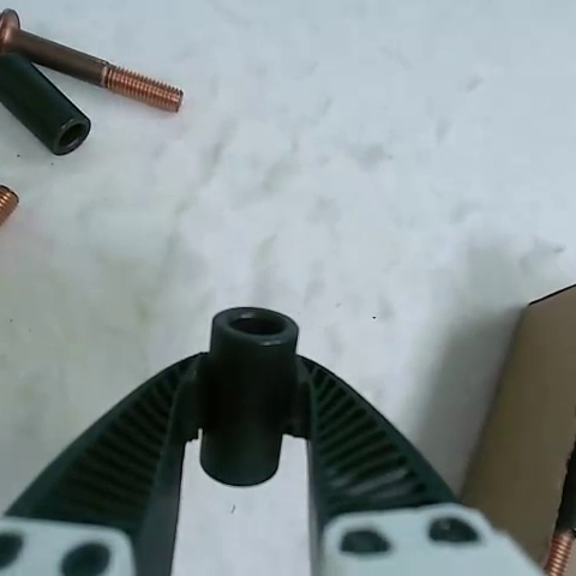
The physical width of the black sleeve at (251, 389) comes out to 2cm.
